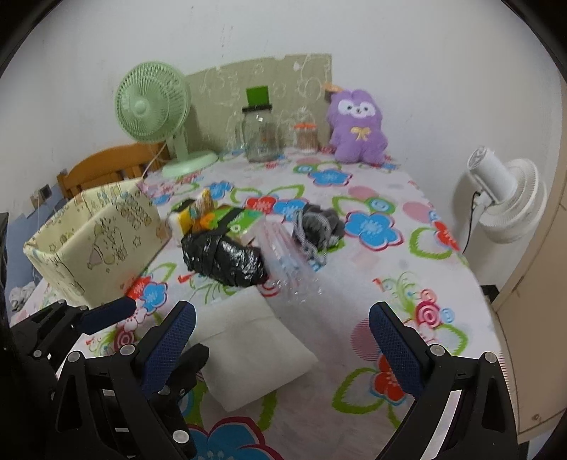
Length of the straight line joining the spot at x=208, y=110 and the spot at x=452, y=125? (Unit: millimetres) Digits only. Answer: 747
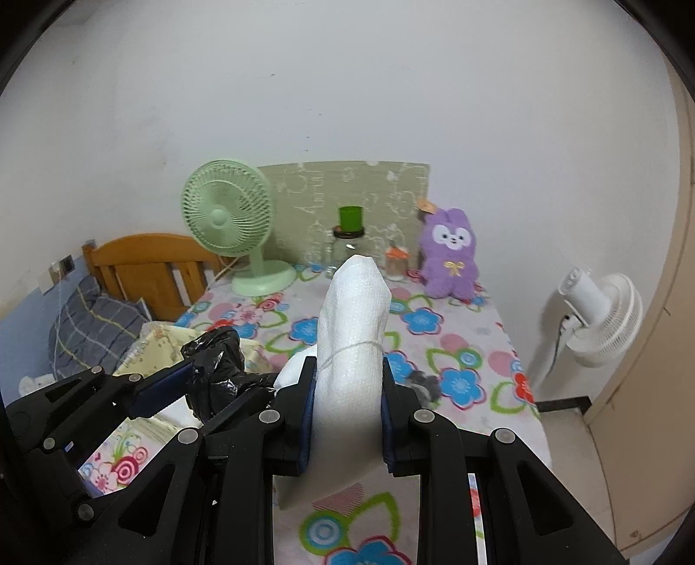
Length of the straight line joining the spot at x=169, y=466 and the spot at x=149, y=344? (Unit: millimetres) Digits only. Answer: 370
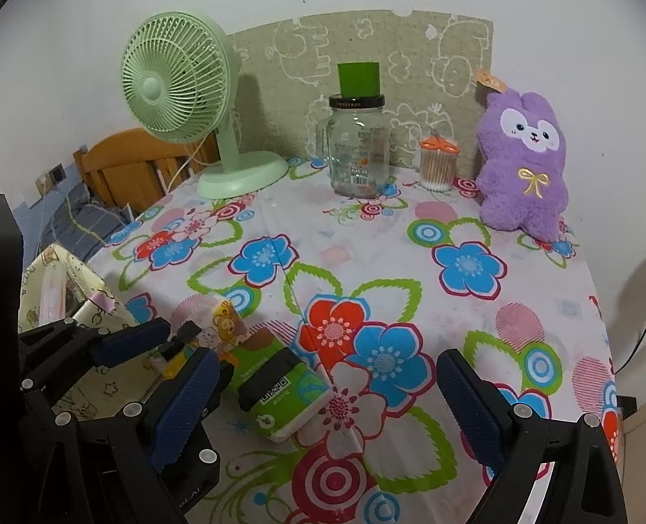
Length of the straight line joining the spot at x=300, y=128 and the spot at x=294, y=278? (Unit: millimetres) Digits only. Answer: 352
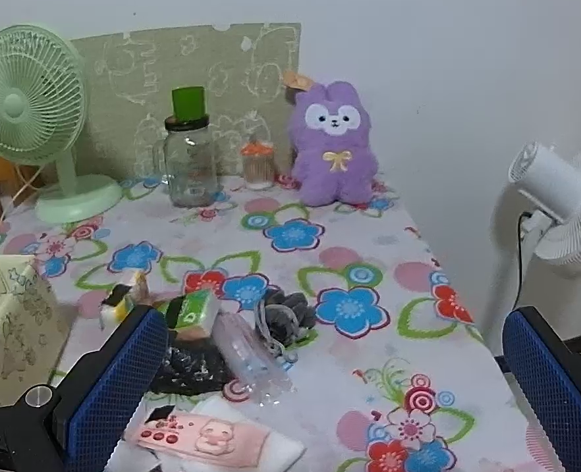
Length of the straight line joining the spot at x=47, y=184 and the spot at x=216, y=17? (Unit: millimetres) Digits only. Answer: 486
